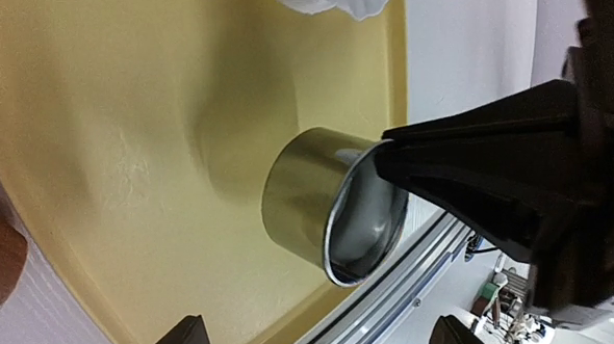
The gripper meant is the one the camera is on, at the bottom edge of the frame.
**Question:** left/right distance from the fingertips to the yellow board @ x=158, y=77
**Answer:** Left: 6.4 centimetres

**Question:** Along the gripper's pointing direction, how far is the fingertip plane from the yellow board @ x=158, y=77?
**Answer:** 6.1 centimetres

